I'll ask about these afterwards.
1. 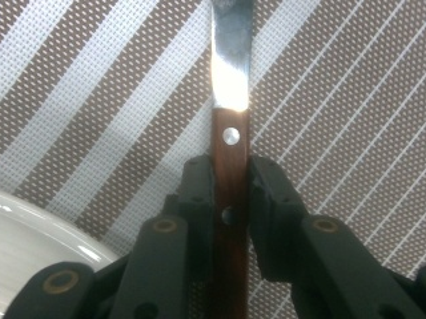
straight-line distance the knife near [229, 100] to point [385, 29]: 3 inches.
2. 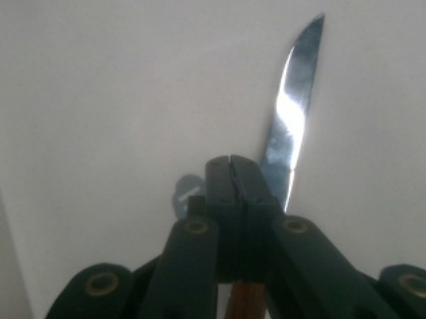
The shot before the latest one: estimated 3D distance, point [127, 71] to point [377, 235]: 5 inches.
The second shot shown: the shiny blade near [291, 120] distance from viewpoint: 5 inches.
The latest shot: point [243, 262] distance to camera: 3 inches.
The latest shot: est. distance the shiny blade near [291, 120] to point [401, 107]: 2 inches.
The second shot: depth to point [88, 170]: 5 inches.
